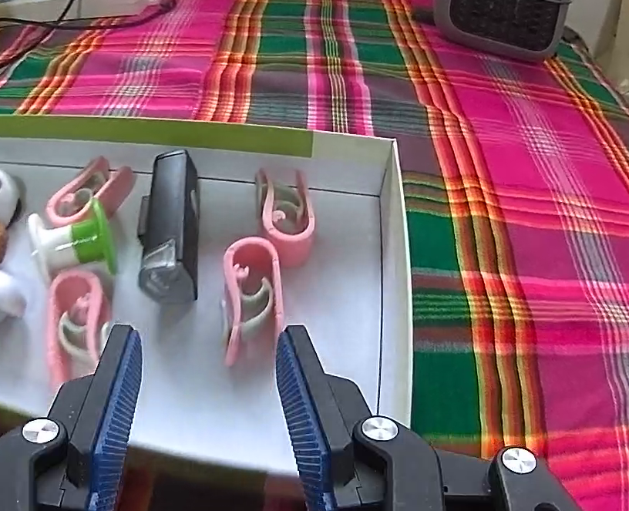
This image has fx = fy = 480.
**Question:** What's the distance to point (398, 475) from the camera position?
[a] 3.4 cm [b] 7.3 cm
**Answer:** b

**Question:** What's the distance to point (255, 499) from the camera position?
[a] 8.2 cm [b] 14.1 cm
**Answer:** b

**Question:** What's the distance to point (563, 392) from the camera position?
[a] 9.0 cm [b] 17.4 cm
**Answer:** b

